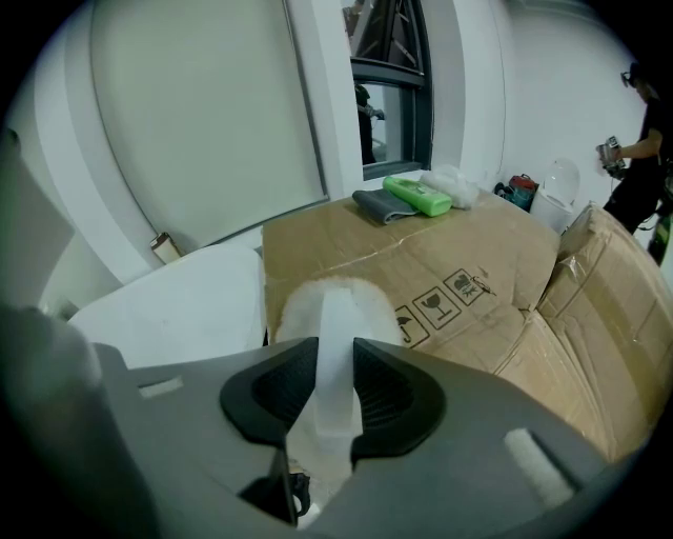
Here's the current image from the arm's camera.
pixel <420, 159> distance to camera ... 99cm
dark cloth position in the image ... <383, 205>
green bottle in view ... True
